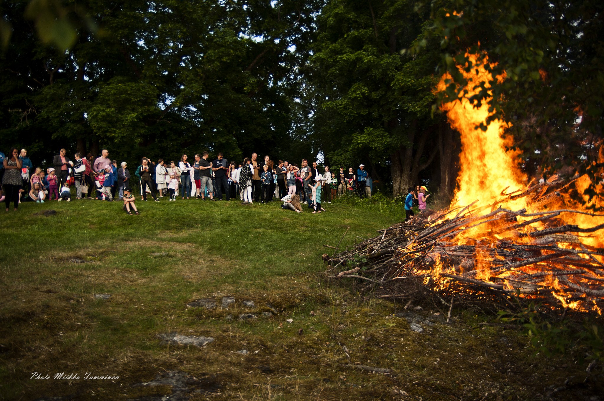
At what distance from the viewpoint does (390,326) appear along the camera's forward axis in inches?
299

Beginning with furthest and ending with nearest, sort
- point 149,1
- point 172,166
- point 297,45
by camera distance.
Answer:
point 297,45 → point 149,1 → point 172,166

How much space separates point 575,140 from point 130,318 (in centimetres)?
723

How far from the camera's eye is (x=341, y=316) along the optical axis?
805 cm

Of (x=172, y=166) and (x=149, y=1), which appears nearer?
(x=172, y=166)

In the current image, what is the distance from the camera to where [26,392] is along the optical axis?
5.11m

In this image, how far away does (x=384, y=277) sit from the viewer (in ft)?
30.6

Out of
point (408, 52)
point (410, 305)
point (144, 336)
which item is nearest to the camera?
point (408, 52)

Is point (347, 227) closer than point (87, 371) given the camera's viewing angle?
No

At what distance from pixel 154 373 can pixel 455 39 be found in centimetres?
488

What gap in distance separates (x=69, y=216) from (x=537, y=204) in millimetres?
13847

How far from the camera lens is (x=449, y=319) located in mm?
7941

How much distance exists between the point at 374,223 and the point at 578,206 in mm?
9943

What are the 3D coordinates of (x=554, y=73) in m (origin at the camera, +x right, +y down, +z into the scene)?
(2.66, -1.34, 5.12)

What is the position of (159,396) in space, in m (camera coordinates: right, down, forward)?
(-1.53, 2.11, 5.20)

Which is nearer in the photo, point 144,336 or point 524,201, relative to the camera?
point 144,336

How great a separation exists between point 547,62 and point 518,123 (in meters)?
1.03

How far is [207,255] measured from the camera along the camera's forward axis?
12188 millimetres

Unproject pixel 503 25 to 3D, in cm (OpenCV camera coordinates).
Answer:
(160, -139, 384)

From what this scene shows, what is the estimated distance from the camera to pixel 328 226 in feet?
55.4

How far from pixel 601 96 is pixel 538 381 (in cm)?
332

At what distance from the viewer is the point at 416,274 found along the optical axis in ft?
30.0

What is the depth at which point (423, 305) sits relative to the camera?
861cm
